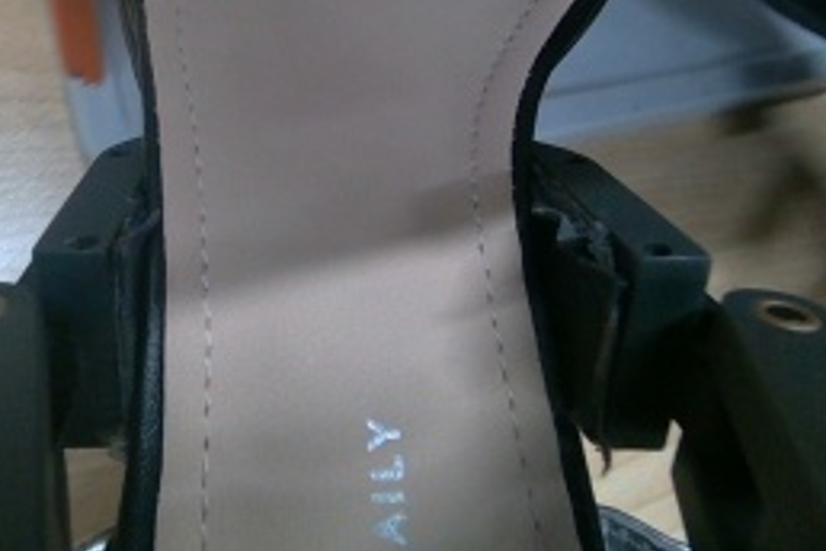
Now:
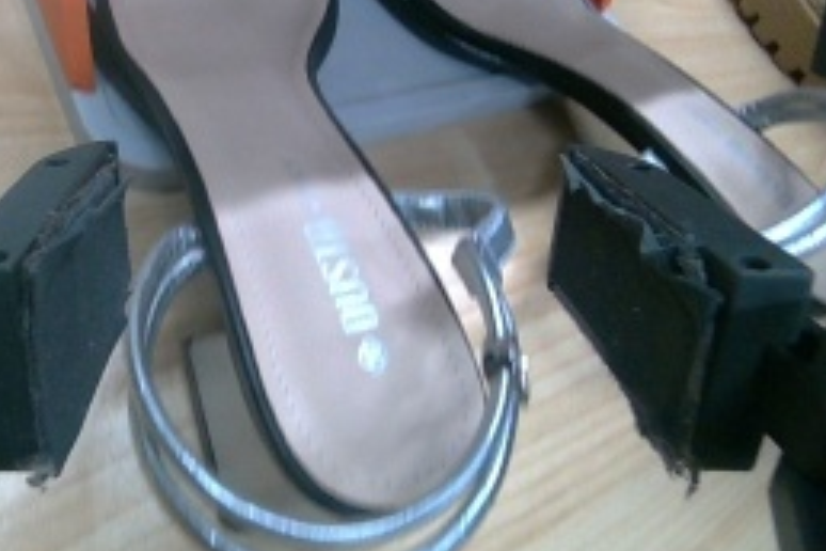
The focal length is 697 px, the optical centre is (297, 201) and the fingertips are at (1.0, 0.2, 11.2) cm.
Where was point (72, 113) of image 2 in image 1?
[70, 107]
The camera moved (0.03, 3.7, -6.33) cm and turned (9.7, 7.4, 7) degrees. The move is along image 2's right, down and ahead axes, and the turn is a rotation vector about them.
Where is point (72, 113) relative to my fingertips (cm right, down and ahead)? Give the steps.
Same point in image 1: (70, 107)
Lens distortion: small
With the camera's turn undone = (70, 107) rotated by (-9.7, -7.4, -7) degrees = (-36, 259)
Shift in y = 259 − 113 = 146 px
Pixels from centre = 259 − 201 = 58 px
Depth = (focal length × move down − pixels from centre × move ahead) ÷ shift = (697 × 3.7 − 58 × (-6.33)) ÷ 146 = (2578.9 − (-367.14)) ÷ 146 = 2946.04 ÷ 146 = 20.2 cm
Right of the camera = (x − centre x) × depth ÷ focal length = (72 − 297) × 20.2 ÷ 697 = -6.5 cm
Down from the camera = (y − centre y) × depth ÷ focal length = (113 − 201) × 20.2 ÷ 697 = -2.6 cm
From the fingertips = (right, down, depth) − fingertips = (-6.5, -2.6, 20.2) − (1.0, 0.2, 11.2) = (-7.5, -2.8, 9.0) cm
Between the fingers? no
